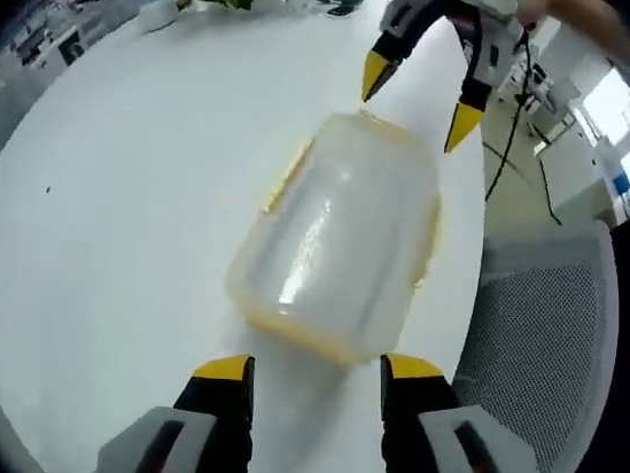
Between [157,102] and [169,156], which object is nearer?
[169,156]

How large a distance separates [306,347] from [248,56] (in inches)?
16.86

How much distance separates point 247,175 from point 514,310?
0.336 metres

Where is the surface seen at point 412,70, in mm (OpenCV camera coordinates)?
(187, -330, 370)

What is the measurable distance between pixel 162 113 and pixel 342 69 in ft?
0.929

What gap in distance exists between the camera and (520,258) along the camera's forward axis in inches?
8.34

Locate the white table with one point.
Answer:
[116, 195]

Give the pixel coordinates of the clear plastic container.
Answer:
(340, 235)

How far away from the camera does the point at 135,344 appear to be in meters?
0.162

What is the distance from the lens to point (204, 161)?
235 millimetres

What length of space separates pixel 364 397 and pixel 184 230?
0.225 meters

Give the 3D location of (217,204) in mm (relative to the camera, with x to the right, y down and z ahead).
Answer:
(-94, -31, 220)

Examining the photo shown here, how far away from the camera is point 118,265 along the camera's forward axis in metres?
0.184

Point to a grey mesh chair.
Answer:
(541, 344)

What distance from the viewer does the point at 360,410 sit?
0.172 m

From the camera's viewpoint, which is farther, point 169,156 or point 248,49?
point 248,49

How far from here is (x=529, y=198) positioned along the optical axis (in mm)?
1445

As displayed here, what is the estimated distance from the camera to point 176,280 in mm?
190

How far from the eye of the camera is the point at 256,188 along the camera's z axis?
231 mm

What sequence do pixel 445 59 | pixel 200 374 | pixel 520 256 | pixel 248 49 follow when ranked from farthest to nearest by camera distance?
1. pixel 445 59
2. pixel 248 49
3. pixel 520 256
4. pixel 200 374
